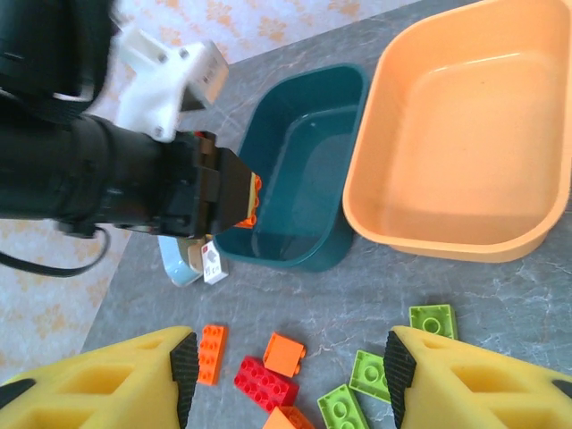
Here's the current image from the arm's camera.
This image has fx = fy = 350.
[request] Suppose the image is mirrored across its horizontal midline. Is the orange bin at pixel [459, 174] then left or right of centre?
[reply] right
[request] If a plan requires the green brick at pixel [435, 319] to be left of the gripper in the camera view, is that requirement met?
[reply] no
